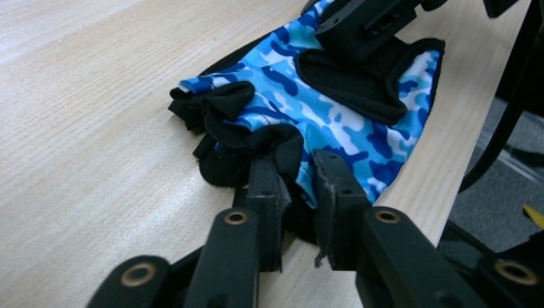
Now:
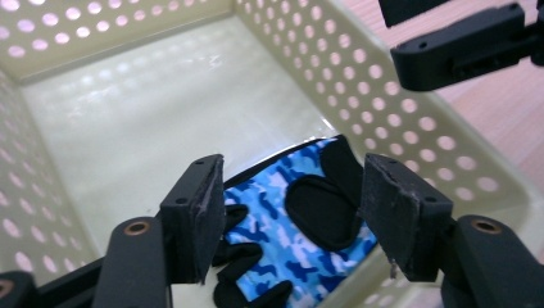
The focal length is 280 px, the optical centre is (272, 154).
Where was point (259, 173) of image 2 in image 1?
moved
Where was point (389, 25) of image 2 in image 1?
moved
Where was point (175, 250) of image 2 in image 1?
on the gripper
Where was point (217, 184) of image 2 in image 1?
on the gripper
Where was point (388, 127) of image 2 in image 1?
out of view
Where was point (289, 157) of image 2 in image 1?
moved
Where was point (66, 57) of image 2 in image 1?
out of view
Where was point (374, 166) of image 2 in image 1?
on the gripper
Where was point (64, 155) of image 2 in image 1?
out of view
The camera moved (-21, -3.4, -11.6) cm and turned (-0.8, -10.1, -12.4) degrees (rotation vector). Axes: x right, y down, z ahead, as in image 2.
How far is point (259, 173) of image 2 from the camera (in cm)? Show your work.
In image 1: it moved, so can't triangulate
Depth ~ 18.6 cm
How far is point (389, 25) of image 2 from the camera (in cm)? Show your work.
In image 1: it moved, so can't triangulate
Depth ~ 14.9 cm
